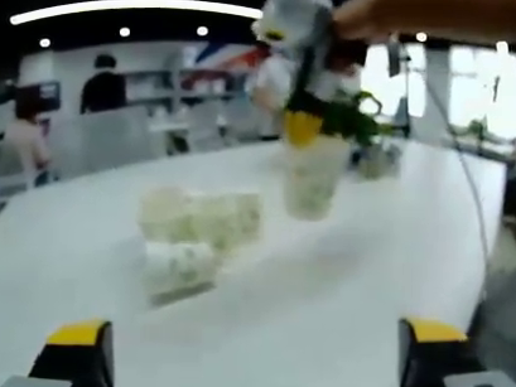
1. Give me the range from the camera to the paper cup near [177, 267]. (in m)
0.301 m
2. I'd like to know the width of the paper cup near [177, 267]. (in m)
0.057 m
